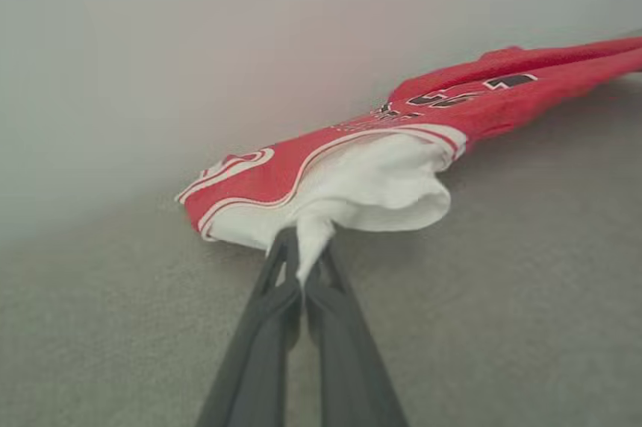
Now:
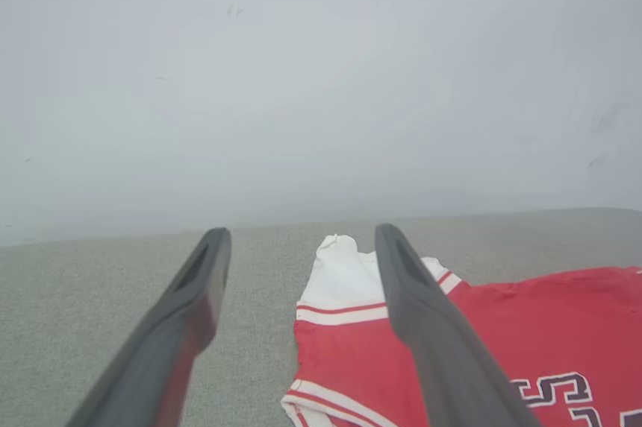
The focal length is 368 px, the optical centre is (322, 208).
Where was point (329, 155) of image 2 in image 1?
[326, 58]
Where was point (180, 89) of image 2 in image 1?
[79, 4]
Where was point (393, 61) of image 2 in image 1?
out of view
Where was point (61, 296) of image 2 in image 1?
out of view
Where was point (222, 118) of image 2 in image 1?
[158, 37]
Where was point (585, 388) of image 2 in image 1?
out of view
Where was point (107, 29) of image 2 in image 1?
out of view
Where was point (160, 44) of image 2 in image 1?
out of view
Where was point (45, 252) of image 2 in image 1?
out of view
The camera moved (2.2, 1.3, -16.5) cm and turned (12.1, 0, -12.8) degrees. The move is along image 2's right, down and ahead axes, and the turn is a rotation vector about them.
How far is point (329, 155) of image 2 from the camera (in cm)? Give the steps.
Same point in image 1: (326, 58)
Lens distortion: small
With the camera's turn undone = (326, 58) rotated by (-12.1, 0, 12.8) degrees = (349, 146)
Disparity in x = 349 - 329 = 20 px
Pixels from centre = 349 - 322 = 27 px
Depth = (focal length · move right - pixels from centre · move ahead) / disparity = (368 · 2.2 - 27 · (-16.5)) / 20 = (809.6 - (-445.5)) / 20 = 1255.1 / 20 = 62.8 cm
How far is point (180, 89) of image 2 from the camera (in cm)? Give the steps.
Same point in image 1: (79, 4)
Lens distortion: too large to triangulate
Estimated depth ≈ 53.0 cm
